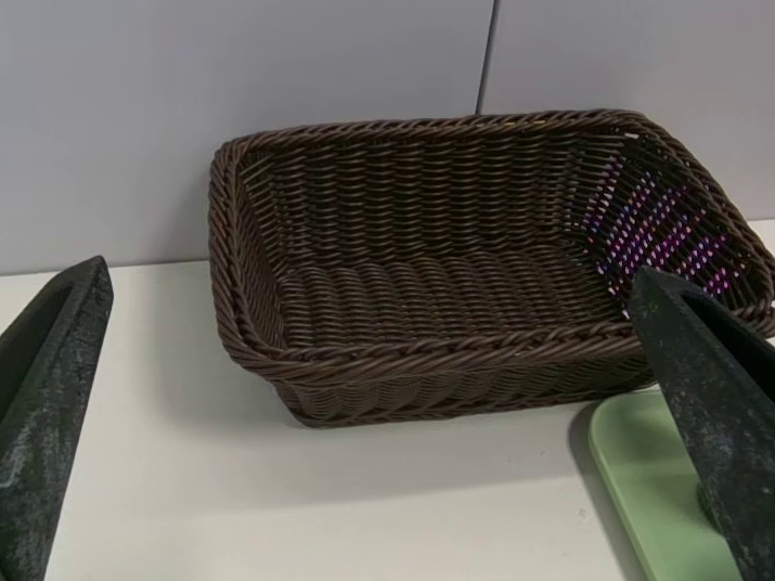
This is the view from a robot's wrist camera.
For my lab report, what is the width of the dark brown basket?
188 millimetres

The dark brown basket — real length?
294 millimetres

